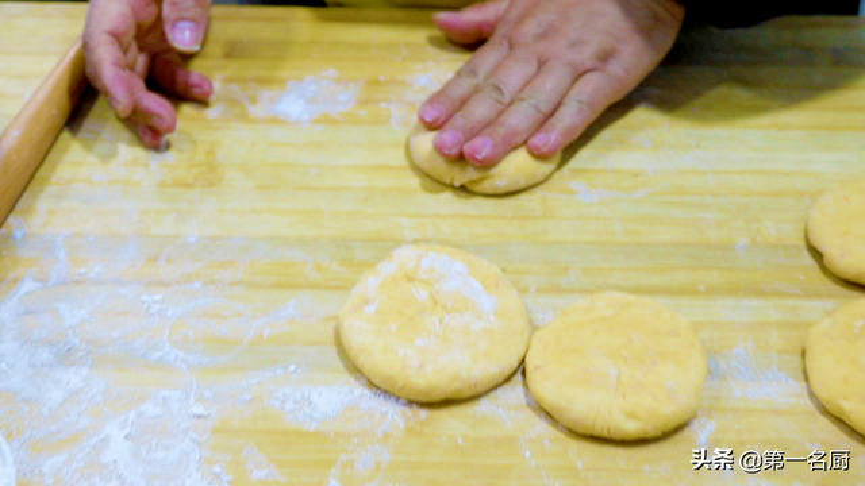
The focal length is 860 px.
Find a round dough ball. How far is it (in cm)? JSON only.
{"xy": [434, 324], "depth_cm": 42.9}
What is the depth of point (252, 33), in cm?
61.2
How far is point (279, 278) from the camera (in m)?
0.469
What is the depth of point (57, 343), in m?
0.442
